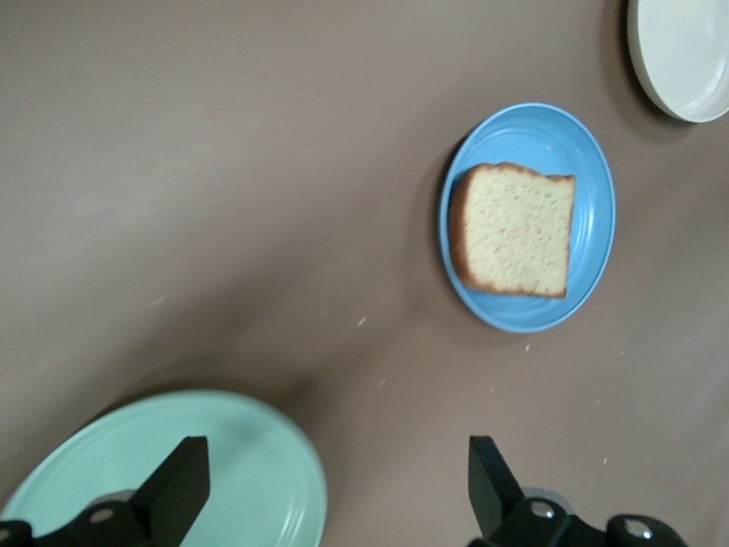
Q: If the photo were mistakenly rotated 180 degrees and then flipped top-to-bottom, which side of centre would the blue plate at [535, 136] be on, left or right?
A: Left
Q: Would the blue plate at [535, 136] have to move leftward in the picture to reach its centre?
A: Yes
